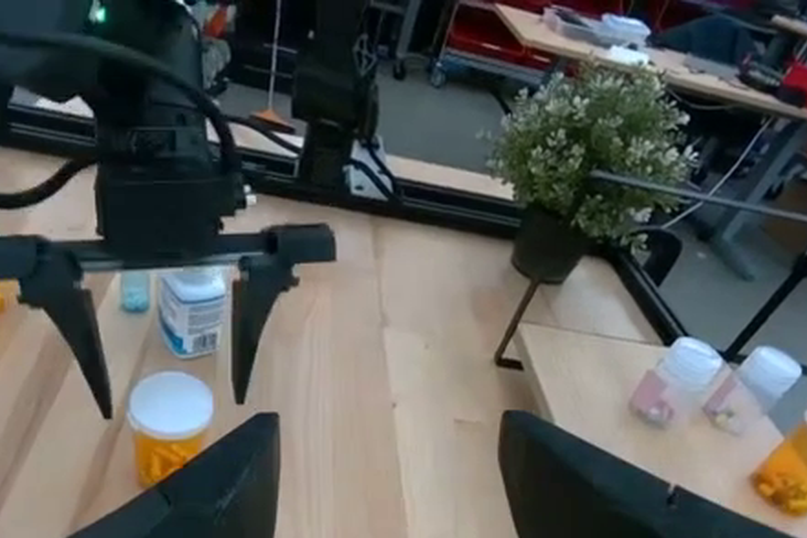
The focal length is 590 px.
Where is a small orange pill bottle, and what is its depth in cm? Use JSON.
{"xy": [172, 403], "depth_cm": 32.1}
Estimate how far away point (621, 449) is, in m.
0.40
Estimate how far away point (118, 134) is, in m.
0.28
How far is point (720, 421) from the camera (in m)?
0.44
